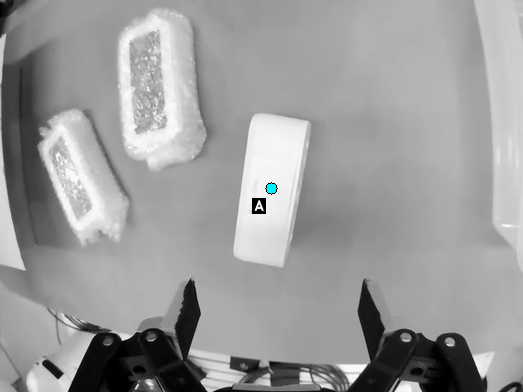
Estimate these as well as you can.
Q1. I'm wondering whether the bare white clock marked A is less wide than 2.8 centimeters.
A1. No.

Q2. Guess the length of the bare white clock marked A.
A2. About 12.9 centimeters.

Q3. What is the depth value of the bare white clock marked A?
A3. About 24.3 centimeters.

